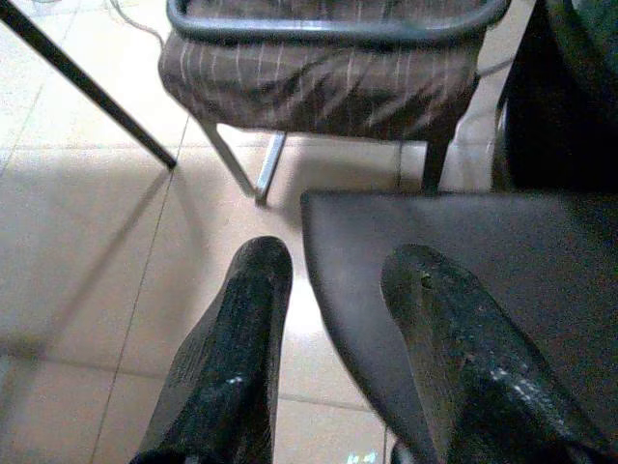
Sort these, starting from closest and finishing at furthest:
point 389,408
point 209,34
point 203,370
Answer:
1. point 203,370
2. point 389,408
3. point 209,34

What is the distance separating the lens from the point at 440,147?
52.5cm

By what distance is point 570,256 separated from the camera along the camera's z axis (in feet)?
1.339

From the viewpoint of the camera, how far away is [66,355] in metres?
0.865

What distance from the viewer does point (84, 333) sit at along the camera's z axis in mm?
873

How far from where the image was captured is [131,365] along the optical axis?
0.828m

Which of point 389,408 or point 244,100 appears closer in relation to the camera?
point 389,408

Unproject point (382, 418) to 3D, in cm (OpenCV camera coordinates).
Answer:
(7.4, 19.6, 40.4)

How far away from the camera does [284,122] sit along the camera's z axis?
0.529 metres

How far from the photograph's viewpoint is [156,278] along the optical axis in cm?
88.2

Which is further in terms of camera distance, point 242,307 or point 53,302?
point 53,302

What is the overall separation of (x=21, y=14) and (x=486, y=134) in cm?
86.6

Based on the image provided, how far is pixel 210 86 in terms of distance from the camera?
0.512 m

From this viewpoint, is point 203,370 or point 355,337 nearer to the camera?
point 203,370

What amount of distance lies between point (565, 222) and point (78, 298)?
3.157ft

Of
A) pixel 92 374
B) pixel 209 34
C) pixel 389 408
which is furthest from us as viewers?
pixel 92 374

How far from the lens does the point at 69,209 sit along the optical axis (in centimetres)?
99.3

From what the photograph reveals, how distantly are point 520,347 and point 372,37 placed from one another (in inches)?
16.93

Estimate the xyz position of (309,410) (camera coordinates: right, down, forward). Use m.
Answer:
(-0.003, 0.335, 0.718)

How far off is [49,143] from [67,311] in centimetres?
49.3

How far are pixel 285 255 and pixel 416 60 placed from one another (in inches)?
15.22

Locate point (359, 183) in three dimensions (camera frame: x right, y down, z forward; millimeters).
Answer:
(108, -99, 865)
